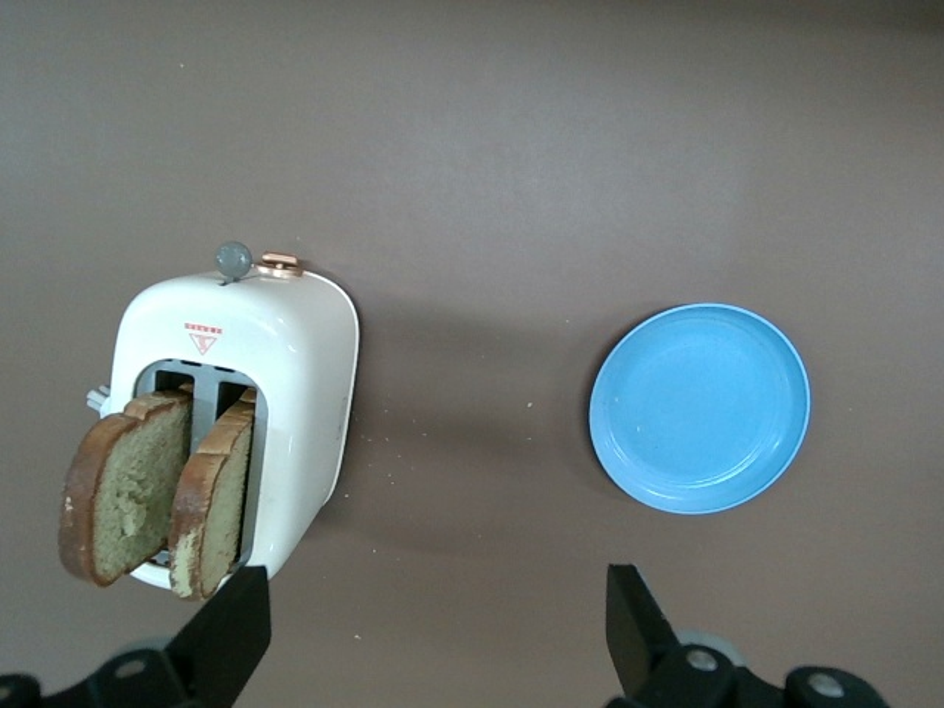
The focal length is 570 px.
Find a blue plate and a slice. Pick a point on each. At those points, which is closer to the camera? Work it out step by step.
Blue plate: pixel (699, 401), depth ≈ 52.9 cm
Slice: pixel (129, 460), depth ≈ 33.0 cm
Compare the depths: 33.0 < 52.9
Closer to the camera: slice
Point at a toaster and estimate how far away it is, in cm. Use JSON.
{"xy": [267, 325], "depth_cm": 36.0}
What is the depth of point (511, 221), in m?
0.503
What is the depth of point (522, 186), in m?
0.497
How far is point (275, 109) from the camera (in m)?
0.485
